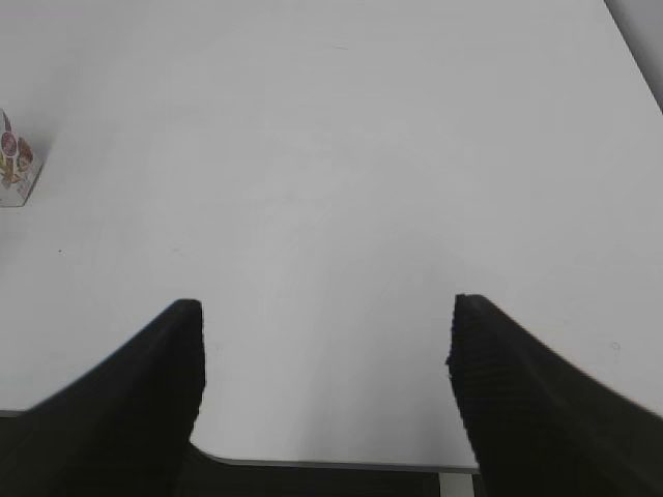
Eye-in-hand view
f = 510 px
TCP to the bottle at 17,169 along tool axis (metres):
0.295
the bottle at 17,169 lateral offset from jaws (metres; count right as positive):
-0.241
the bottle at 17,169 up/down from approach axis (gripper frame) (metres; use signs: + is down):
0.051
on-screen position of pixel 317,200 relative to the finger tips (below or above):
above
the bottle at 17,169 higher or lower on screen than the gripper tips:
higher
